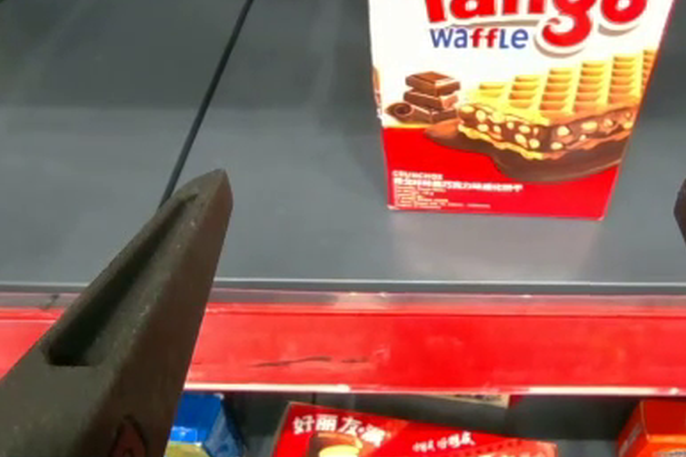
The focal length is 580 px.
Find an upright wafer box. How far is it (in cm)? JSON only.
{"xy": [532, 50], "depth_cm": 19.7}
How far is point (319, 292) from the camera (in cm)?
23.8
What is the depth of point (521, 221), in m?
0.257
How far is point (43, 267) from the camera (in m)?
0.248
